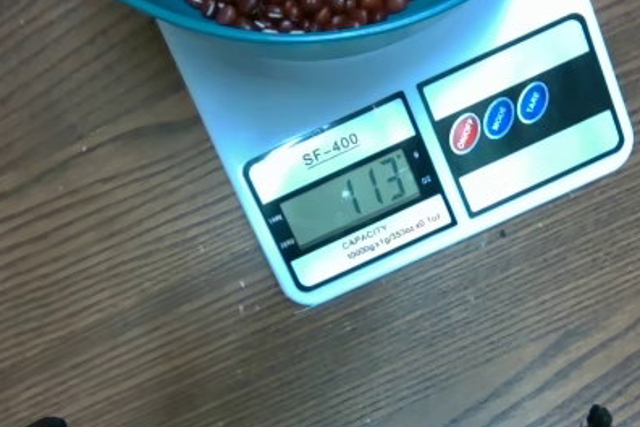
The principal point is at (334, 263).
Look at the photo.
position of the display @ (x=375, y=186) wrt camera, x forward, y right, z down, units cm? (20.5, 1.6, -3.0)
